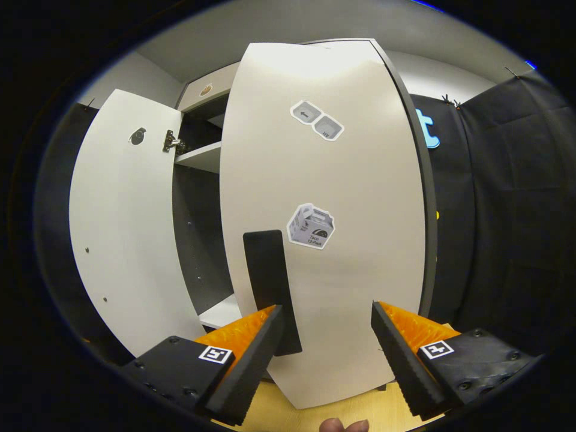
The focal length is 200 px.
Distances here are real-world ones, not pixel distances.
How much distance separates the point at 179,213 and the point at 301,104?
0.381 meters

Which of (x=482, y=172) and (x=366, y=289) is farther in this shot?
(x=482, y=172)

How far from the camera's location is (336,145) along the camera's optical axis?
23.1cm

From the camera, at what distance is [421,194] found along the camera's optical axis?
0.214m

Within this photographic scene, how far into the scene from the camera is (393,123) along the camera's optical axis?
0.219 meters

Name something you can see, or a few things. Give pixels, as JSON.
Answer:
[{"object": "handle", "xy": [269, 288]}]

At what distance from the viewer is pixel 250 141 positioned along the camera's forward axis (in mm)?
246

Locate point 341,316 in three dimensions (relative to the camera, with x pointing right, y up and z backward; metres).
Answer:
(0.070, -0.163, -0.232)

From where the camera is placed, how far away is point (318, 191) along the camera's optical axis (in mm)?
235

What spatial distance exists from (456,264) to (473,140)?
0.832m

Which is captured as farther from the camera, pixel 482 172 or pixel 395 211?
pixel 482 172

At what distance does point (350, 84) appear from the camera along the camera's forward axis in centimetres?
22.8

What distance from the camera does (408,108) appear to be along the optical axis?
21.3 cm

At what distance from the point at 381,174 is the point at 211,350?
264 mm

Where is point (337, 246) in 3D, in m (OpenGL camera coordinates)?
(0.061, -0.043, -0.232)

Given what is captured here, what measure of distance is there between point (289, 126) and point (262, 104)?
68mm

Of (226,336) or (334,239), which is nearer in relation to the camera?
(226,336)

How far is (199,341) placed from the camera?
0.274ft
